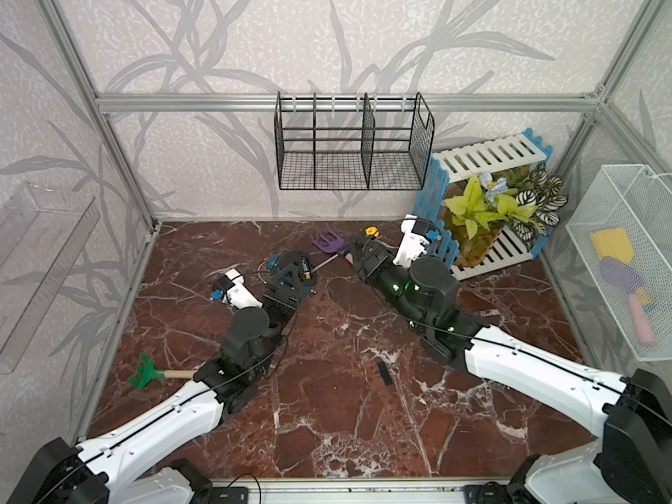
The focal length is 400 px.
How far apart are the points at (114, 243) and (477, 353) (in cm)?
95.3
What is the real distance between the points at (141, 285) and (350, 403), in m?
0.64
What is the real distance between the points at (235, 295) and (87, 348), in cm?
51.0
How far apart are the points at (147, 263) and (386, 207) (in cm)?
71.9
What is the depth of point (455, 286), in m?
0.57
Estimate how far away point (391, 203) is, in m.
1.23
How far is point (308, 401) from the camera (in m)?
0.89
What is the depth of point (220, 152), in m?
1.09
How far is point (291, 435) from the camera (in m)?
0.84
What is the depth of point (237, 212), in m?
1.25
